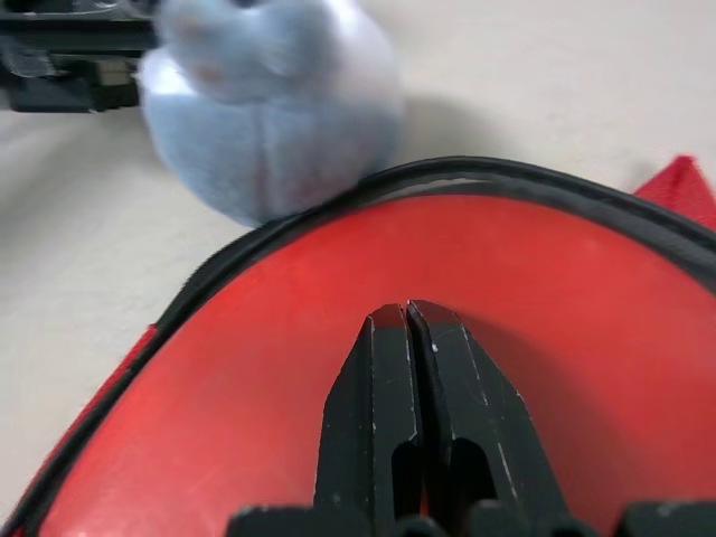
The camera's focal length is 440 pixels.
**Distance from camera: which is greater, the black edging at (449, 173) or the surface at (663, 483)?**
the black edging at (449, 173)

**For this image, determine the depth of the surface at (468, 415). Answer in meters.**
0.063 m

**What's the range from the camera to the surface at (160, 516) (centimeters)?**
9.2 cm

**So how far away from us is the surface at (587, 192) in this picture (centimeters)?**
11.7 cm

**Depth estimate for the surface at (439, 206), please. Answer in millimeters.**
118 mm

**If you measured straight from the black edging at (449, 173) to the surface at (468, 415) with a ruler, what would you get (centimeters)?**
8.2 cm

